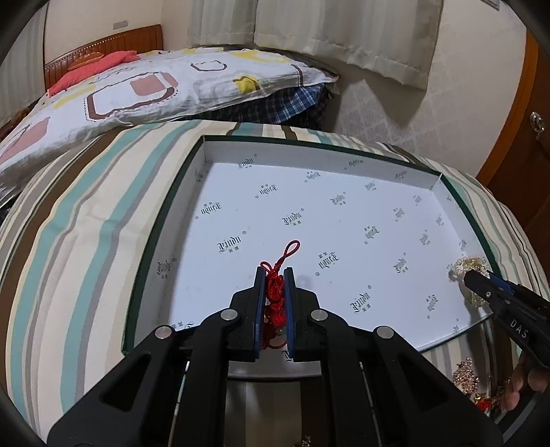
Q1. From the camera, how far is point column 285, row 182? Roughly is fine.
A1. About 22 cm from the camera.

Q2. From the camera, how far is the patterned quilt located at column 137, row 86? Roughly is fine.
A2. About 39 cm from the camera.

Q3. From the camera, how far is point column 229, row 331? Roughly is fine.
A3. About 7 cm from the camera.

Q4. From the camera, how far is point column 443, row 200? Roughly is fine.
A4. About 23 cm from the camera.

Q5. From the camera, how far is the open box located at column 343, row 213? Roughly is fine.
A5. About 20 cm from the camera.

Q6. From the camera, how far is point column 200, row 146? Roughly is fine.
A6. About 20 cm from the camera.

